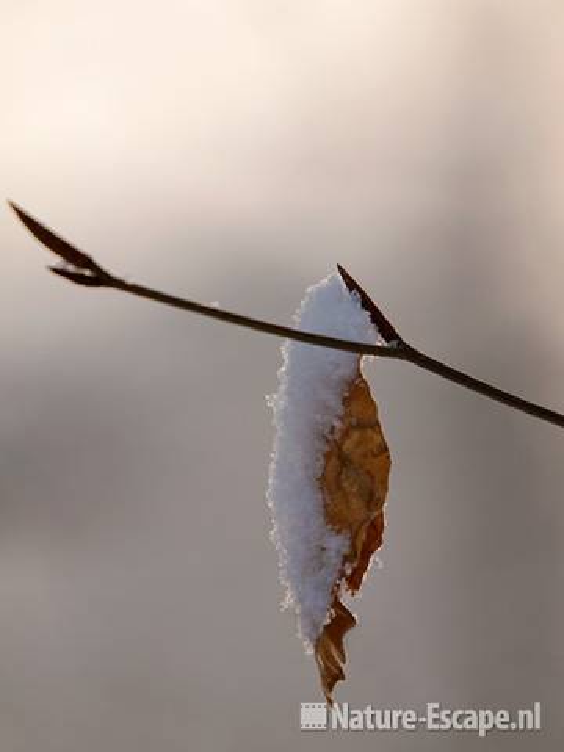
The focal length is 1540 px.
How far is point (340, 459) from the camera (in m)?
0.265
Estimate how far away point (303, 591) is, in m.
0.268
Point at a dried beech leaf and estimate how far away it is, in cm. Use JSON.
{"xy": [353, 513], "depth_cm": 26.3}
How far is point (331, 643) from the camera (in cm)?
26.6
